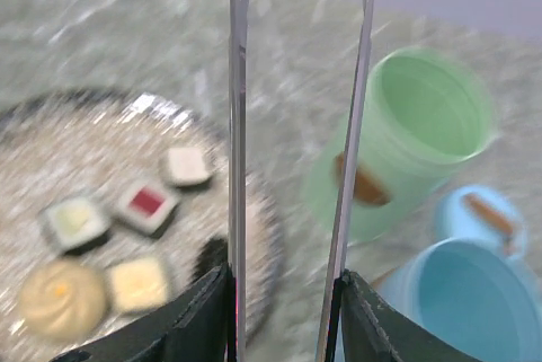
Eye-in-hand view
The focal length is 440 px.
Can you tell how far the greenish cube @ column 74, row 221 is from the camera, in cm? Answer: The camera is 33.5cm from the greenish cube @ column 74, row 221.
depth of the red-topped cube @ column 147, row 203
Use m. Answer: 0.358m from the camera.
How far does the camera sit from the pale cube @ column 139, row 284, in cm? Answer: 33.1cm, roughly.
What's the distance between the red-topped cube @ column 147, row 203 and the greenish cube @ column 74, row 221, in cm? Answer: It comes to 5.5cm.
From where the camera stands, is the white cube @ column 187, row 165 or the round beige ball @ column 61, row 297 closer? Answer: That's the round beige ball.
